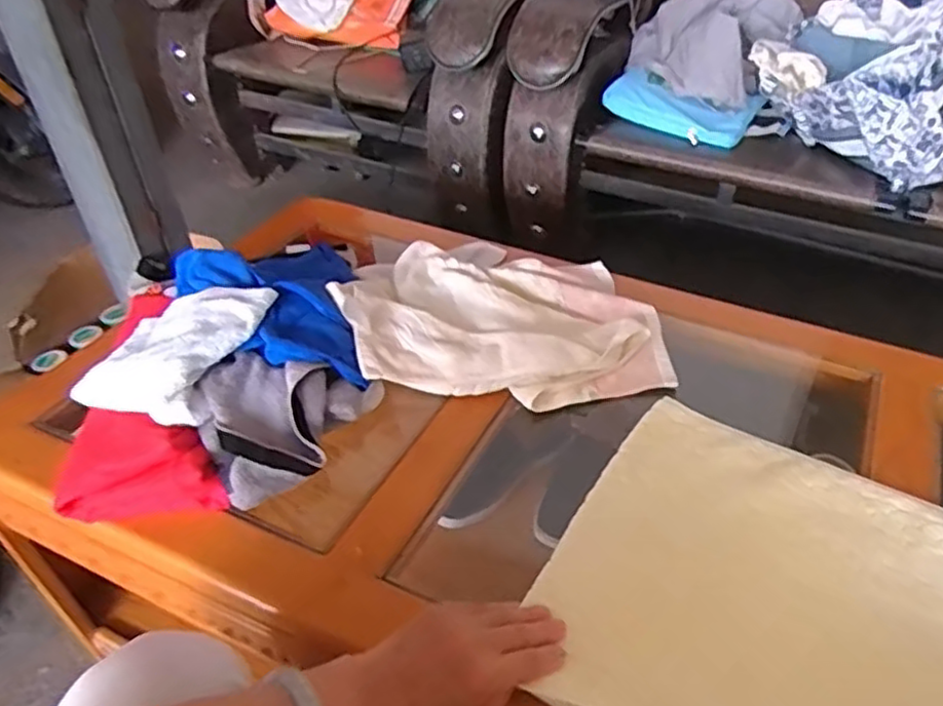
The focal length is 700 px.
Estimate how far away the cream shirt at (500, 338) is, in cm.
78.6
